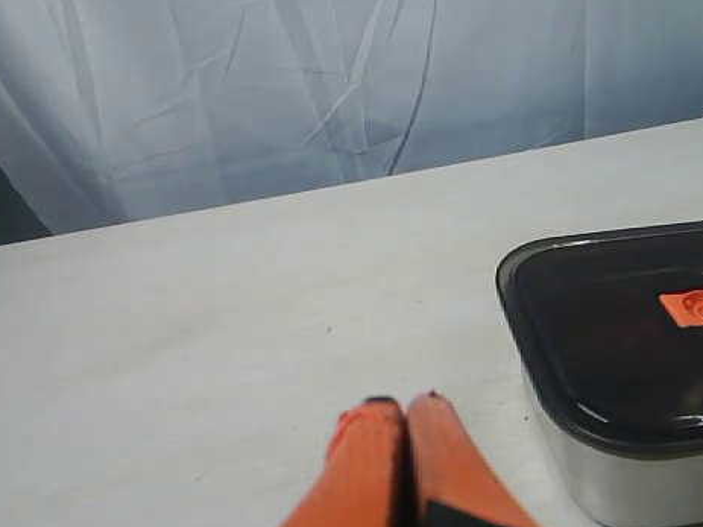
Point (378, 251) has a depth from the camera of 22.8 inches.
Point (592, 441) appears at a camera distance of 11.2 inches.
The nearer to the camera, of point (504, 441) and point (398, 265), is point (504, 441).
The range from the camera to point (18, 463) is 16.4 inches.
